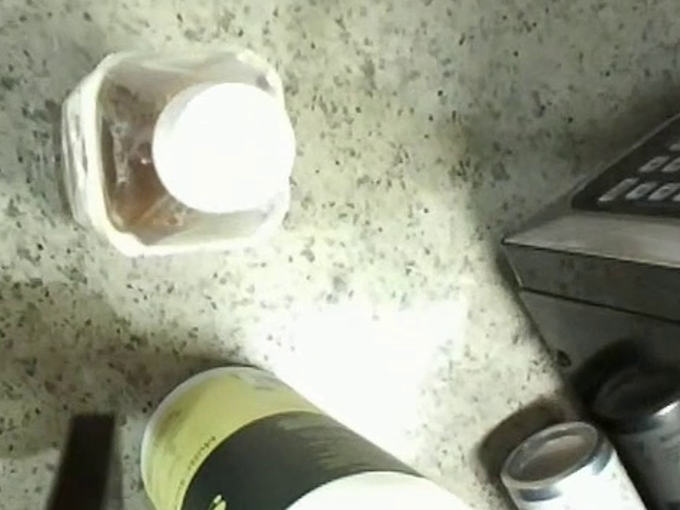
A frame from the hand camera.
Does the broad white lid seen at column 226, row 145 need moving right or left to be centred horizontally in the frame?
right
Is the 8 centimeters opening of the gripper too small for the broad white lid?
nope
